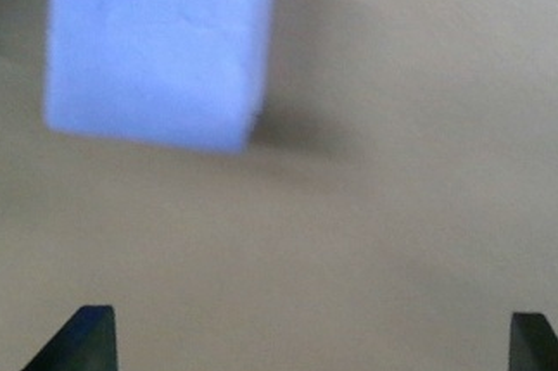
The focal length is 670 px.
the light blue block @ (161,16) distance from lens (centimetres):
19
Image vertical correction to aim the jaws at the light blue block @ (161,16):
up
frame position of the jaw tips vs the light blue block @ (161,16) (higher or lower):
lower
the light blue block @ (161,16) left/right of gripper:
left
